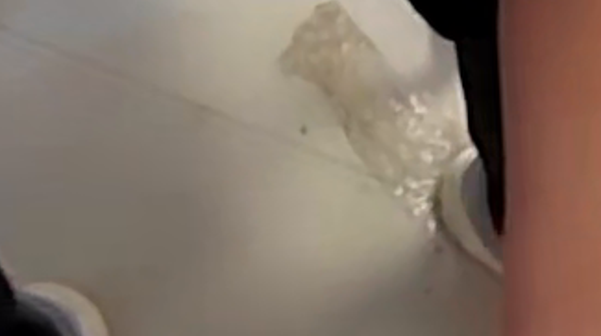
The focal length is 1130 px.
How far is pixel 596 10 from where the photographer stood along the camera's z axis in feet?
1.168

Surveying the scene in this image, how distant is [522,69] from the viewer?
0.380m

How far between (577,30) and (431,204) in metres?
0.568

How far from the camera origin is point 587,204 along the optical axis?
0.364m

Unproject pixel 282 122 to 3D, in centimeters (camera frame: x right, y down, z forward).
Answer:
(-1.6, -3.8, 96.4)

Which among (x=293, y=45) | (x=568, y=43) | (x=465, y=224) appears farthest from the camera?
(x=293, y=45)

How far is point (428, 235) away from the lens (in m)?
0.923

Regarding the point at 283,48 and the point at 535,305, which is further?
the point at 283,48

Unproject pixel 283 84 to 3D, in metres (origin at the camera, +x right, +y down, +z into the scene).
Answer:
(-0.014, -0.072, 0.969)

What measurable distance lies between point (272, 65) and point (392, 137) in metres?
0.122

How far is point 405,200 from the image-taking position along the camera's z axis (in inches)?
36.70

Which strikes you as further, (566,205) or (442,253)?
(442,253)

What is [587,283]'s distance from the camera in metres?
0.369

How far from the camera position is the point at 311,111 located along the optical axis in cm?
96.5

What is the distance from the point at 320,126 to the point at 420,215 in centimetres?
11.5

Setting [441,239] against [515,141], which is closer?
[515,141]

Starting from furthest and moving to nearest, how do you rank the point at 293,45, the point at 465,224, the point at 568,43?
the point at 293,45
the point at 465,224
the point at 568,43

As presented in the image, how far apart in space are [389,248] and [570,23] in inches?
22.71

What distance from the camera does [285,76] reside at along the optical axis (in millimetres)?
970

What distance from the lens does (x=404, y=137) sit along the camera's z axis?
93.9 centimetres

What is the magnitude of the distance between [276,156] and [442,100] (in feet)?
0.486

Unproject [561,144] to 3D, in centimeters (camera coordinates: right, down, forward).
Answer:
(8.5, -0.7, 36.6)

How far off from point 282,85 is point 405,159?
4.93 inches
